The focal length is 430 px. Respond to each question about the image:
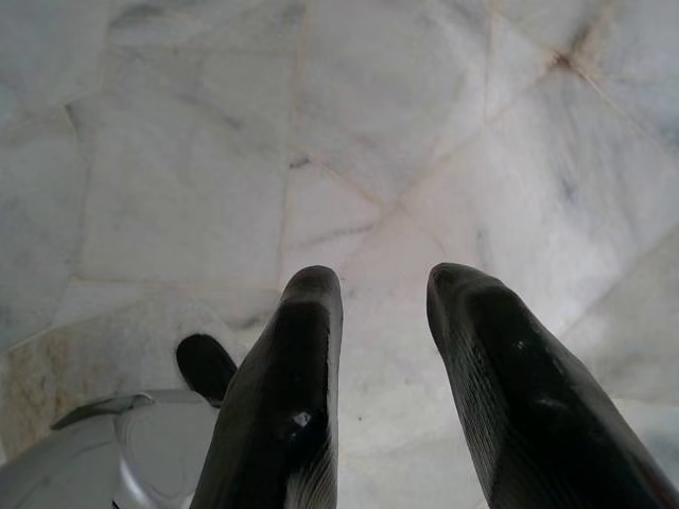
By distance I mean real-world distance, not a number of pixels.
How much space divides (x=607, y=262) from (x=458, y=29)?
0.466m

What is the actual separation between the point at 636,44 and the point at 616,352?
0.528 meters

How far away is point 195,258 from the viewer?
2.258ft

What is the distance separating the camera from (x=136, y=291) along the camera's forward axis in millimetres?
684

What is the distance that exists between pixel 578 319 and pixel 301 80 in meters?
0.603

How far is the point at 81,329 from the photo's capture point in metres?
0.679

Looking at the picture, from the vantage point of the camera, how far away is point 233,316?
0.679 m

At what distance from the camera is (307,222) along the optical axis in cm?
69.3

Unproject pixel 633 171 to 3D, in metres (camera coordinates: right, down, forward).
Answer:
(0.492, -0.133, 0.715)

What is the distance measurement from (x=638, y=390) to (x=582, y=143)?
41.2 centimetres

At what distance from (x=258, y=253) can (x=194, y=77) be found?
1.060ft

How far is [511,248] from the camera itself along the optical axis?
69.8cm

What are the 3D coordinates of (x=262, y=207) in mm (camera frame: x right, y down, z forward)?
(-127, -70, 695)

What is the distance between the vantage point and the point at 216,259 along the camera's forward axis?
68.8cm

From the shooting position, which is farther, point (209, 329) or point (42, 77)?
point (42, 77)

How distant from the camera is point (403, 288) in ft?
2.248

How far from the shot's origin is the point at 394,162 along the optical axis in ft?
2.314

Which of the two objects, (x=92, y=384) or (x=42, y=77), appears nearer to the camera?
(x=92, y=384)

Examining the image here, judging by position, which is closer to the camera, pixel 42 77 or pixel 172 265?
pixel 172 265

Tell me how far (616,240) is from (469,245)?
248mm

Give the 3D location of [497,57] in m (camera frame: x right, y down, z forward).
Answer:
(0.267, -0.330, 0.729)
